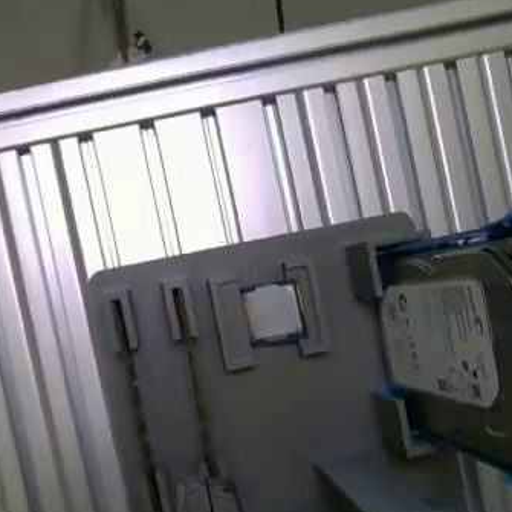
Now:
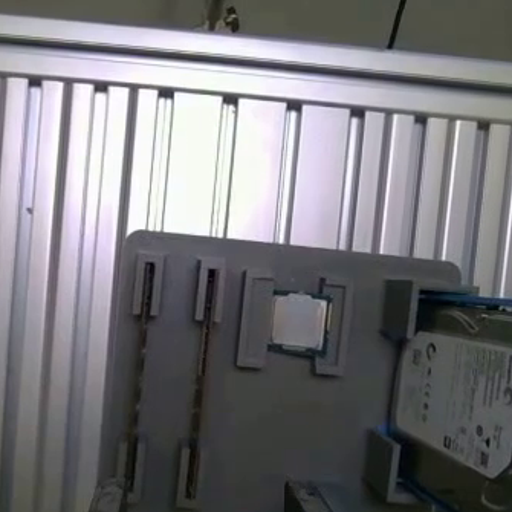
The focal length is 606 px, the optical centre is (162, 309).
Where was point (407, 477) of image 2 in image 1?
[420, 428]
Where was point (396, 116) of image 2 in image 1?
[306, 93]
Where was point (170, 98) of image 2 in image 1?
[90, 140]
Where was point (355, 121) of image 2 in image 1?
[269, 108]
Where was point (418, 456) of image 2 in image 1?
[423, 405]
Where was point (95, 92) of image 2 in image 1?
[19, 156]
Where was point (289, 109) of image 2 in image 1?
[204, 116]
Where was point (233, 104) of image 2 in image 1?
[150, 128]
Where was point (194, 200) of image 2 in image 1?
[142, 227]
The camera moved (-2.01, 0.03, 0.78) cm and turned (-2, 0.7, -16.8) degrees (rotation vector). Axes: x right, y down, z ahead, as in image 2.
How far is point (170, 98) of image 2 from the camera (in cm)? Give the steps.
Match in image 1: (90, 140)
Lens distortion: small
Without the rotation = (90, 140) rotated by (2, -0.7, 16.8) degrees = (137, 102)
Disparity in x = 137 - 170 = -33 px
Pixels from centre = 137 - 162 = -25 px
Depth = (focal length * move right - pixels from centre * move ahead) / disparity = (606 * (-2.01) - (-25) * 0.78) / (-33) = (-1218.06 - (-19.5)) / (-33) = -1198.56 / (-33) = 36.3 cm
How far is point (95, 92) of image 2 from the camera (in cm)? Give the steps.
Match in image 1: (19, 156)
Lens distortion: small
Without the rotation = (19, 156) rotated by (2, -0.7, 16.8) degrees = (64, 97)
Disparity in x = 64 - 95 = -31 px
Pixels from centre = 64 - 162 = -98 px
Depth = (focal length * move right - pixels from centre * move ahead) / disparity = (606 * (-2.01) - (-98) * 0.78) / (-31) = (-1218.06 - (-76.44)) / (-31) = -1141.62 / (-31) = 36.8 cm
